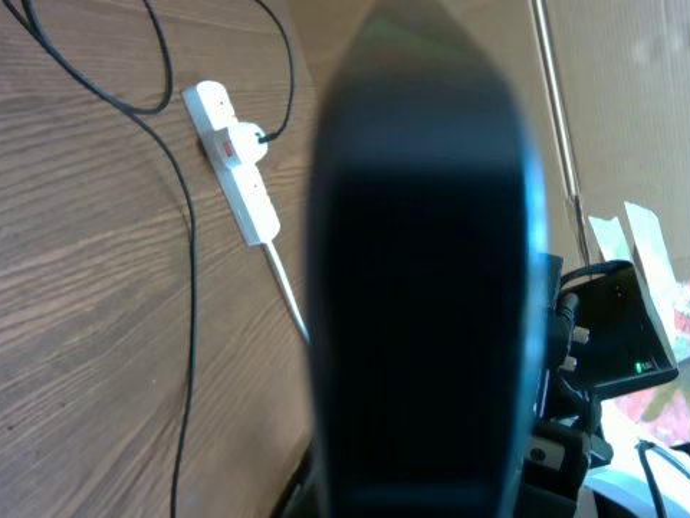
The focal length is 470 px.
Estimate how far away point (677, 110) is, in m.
0.828
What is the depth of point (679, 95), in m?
0.819
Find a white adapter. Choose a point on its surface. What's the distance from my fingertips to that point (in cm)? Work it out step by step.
Where the fingertips would meet: pixel (406, 425), depth ≈ 9.5 cm
White adapter: pixel (229, 135), depth ≈ 54.2 cm
Forward = object depth − fingertip depth = 54.2 − 9.5 = 44.7 cm
Right of the fingertips ≈ -21.0 cm
Down from the fingertips ≈ -17.8 cm
Straight-line distance = √(forward² + right² + down²) = √(44.7² + (-21.0)² + (-17.8)²) = 52.5 cm
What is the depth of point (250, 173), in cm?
60.3
